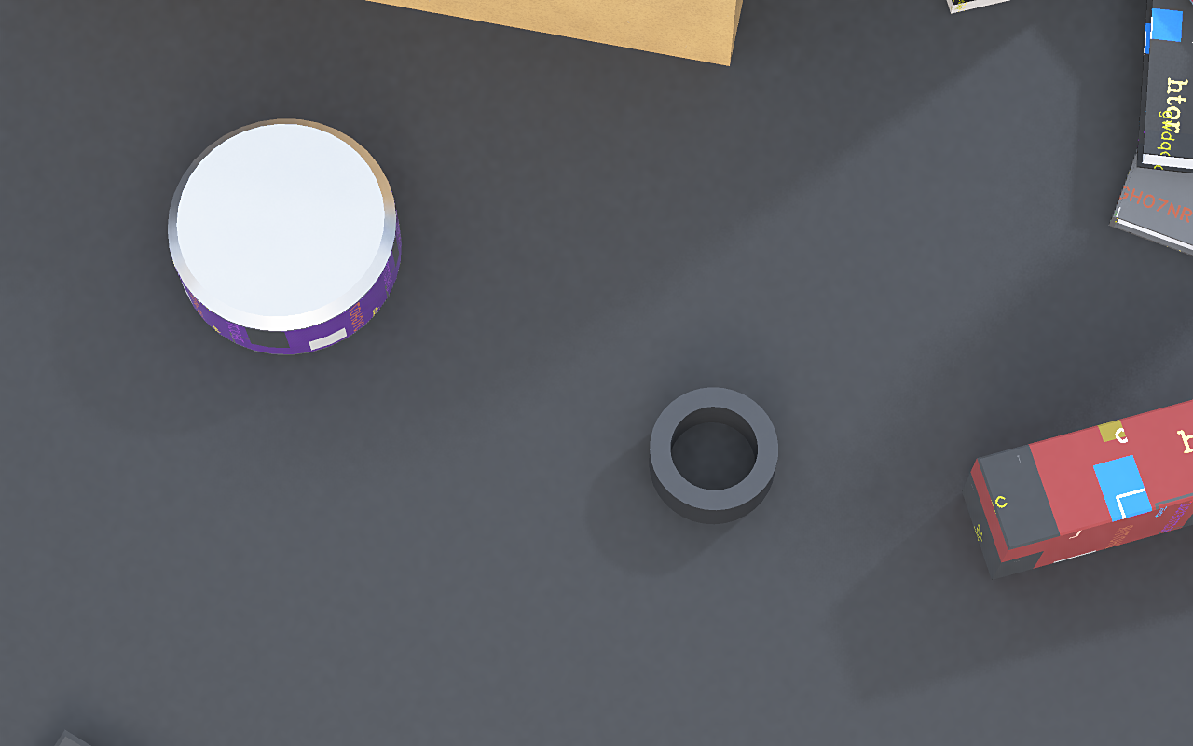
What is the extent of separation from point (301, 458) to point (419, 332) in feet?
0.22

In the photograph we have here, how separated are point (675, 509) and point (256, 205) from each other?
19.2cm

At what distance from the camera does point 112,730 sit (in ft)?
3.10

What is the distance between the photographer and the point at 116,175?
1016 millimetres

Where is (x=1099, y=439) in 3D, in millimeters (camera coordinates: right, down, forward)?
(179, 24, 934)

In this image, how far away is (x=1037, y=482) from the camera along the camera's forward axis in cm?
92.9

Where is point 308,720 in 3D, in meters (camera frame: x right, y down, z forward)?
(-0.104, 0.125, 0.947)

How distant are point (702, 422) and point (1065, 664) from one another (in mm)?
160

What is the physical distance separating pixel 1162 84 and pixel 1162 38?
0.063 feet

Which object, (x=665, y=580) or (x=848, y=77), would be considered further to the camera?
(x=848, y=77)

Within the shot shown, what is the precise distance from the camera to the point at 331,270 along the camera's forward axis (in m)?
0.96

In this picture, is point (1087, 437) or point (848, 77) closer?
point (1087, 437)

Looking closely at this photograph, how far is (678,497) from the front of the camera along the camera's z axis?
0.95m

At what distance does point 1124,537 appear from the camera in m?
0.96

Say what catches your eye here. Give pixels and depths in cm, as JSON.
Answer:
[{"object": "can", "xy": [285, 236], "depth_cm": 97.0}]

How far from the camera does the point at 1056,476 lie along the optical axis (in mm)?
929

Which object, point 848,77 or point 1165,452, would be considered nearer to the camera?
point 1165,452

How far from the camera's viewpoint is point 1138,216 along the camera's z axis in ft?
3.27
